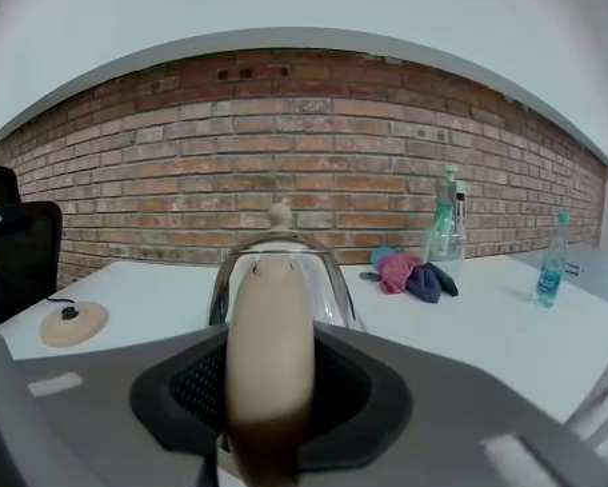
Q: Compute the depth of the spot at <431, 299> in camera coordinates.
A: 17.6 inches.
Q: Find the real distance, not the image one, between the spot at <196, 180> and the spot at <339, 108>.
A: 19.8 inches.
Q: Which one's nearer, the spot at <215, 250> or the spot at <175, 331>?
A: The spot at <175, 331>.
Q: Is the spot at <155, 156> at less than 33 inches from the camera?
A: Yep.
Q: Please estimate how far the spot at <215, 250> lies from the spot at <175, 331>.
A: 12.9 inches.
